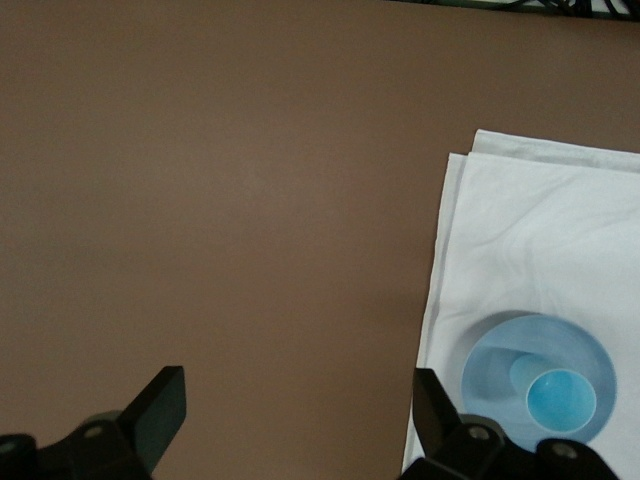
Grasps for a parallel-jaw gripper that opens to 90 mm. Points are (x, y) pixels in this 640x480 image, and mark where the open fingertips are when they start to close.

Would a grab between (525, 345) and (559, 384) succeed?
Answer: Yes

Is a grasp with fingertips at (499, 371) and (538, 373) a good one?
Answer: No

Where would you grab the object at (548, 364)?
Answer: [[517, 407], [540, 349]]

